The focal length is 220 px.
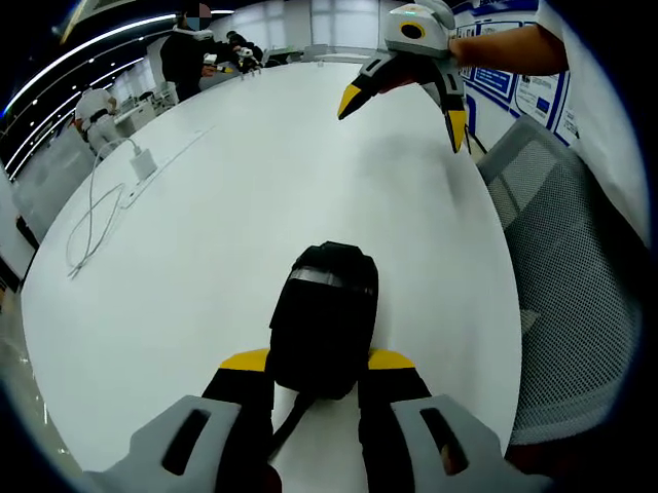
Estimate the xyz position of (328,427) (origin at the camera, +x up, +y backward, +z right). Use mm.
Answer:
(-125, -115, 3)

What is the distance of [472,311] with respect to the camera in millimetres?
163

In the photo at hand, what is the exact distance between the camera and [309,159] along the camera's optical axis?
29.6 cm

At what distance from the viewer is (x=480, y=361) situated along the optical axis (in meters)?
0.136

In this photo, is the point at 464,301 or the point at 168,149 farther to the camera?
the point at 168,149

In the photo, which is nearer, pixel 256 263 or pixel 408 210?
pixel 256 263

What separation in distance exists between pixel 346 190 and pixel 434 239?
0.383 ft

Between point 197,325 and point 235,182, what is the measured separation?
194 millimetres

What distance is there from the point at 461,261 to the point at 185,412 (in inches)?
9.64

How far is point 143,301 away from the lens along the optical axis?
168 millimetres

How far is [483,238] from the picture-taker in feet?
0.695

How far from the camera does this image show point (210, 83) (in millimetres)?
915

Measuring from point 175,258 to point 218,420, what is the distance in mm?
206

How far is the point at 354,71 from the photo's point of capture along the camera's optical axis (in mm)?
894

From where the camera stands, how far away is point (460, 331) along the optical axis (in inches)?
6.04

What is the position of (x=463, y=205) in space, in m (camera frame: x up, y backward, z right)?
(0.060, -0.244, 0.186)

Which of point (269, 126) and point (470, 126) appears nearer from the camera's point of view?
point (269, 126)

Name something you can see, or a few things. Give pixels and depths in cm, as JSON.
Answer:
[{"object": "white table", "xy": [236, 205], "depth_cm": 24.2}, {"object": "black tape measure", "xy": [324, 308], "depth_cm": 8.2}]
